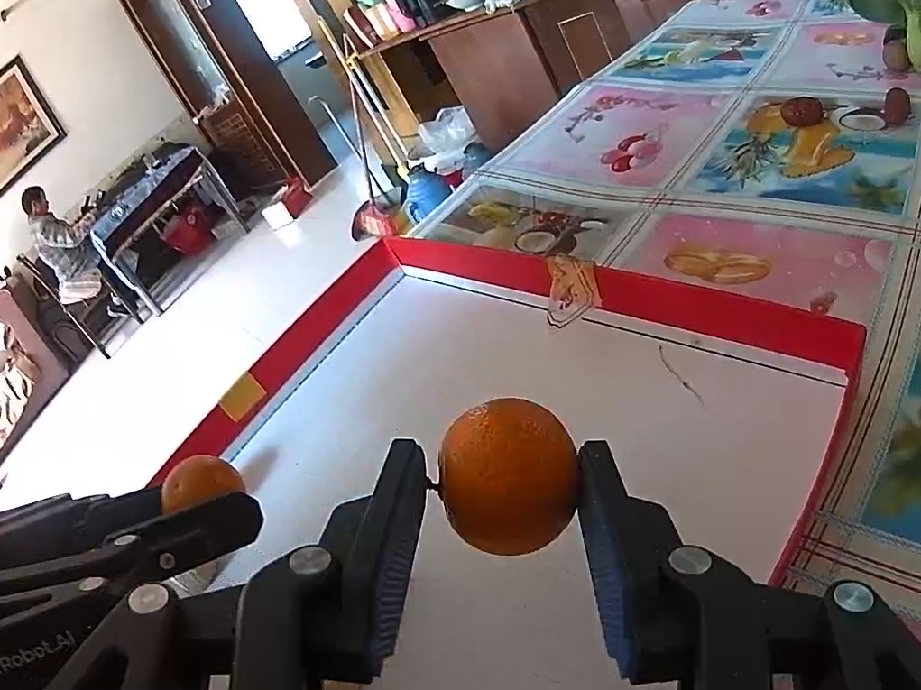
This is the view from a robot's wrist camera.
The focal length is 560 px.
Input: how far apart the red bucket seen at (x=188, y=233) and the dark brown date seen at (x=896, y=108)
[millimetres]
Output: 4151
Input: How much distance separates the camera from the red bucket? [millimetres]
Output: 3547
